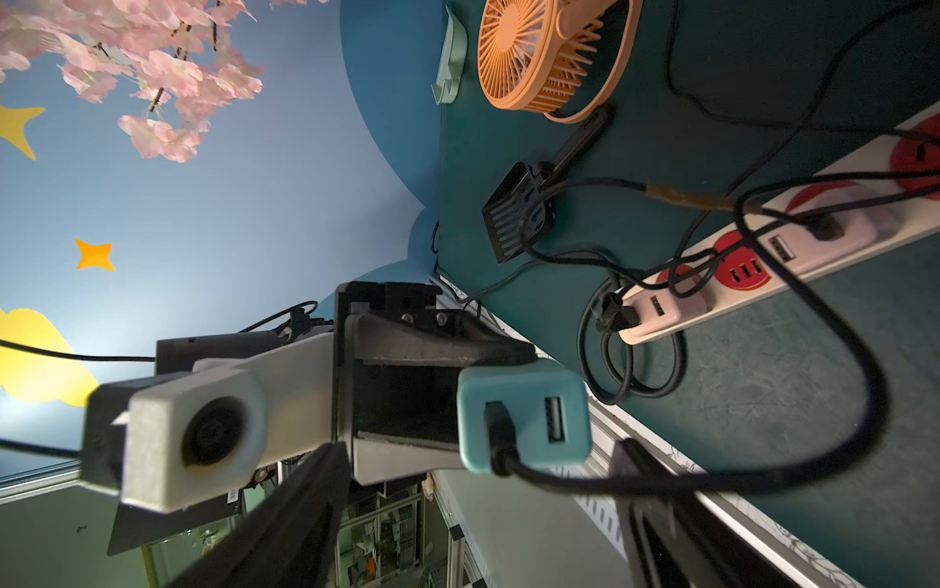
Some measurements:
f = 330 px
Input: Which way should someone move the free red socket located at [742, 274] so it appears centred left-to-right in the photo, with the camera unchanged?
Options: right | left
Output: left
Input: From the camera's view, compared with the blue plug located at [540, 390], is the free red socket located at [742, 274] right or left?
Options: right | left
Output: right
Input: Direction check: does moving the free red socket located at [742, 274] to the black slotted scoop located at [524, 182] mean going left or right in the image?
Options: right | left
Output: left
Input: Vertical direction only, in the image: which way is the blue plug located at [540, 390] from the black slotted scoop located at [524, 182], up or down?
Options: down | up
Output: down
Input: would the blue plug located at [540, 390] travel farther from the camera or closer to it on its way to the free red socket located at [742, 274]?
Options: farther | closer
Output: farther
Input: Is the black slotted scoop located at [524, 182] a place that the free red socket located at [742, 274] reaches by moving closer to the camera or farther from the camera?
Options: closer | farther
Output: farther
